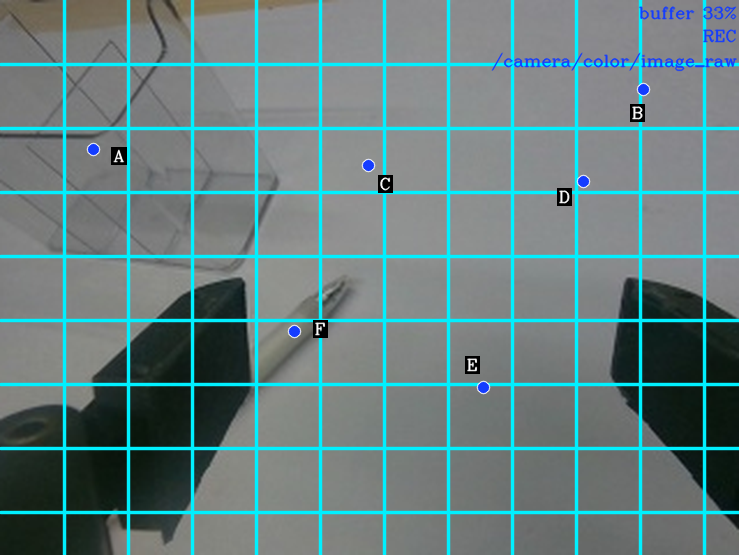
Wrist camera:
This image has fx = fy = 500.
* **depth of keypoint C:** 24.3 centimetres
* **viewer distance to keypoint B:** 22.2 centimetres
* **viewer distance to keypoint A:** 16.8 centimetres
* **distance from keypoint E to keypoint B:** 15.7 centimetres
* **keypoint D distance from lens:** 20.5 centimetres
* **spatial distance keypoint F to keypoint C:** 9.3 centimetres
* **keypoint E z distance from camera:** 17.2 centimetres
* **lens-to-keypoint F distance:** 19.7 centimetres
